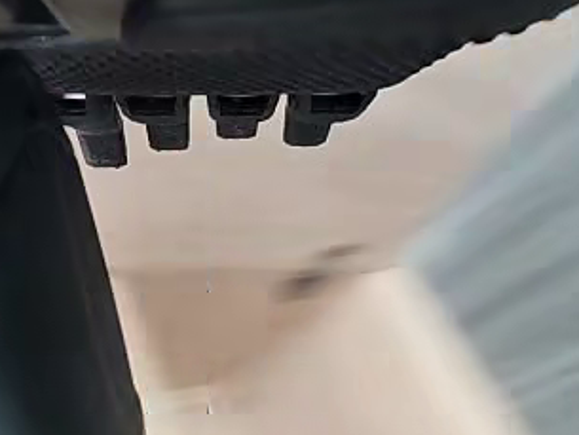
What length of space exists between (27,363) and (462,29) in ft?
0.185

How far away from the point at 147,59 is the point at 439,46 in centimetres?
3.4

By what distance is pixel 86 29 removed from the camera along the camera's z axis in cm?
5.8

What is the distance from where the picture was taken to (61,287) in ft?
0.196

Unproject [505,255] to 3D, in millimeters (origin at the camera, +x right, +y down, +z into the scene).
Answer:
(241, 45, 684)

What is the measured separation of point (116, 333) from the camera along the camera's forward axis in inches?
3.02

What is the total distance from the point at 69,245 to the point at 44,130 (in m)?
0.013

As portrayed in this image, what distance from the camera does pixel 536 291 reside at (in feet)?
2.168

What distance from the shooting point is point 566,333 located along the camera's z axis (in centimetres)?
63.9

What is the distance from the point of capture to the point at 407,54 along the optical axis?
0.071 meters

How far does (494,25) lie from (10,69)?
0.162 feet

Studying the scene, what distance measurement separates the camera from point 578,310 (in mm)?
635

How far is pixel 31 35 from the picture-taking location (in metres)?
0.059

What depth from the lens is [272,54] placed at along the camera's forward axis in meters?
0.068

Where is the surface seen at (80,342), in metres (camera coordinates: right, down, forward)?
(-0.024, 0.014, 0.063)

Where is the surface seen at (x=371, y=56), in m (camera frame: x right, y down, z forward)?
(0.009, -0.019, 0.070)
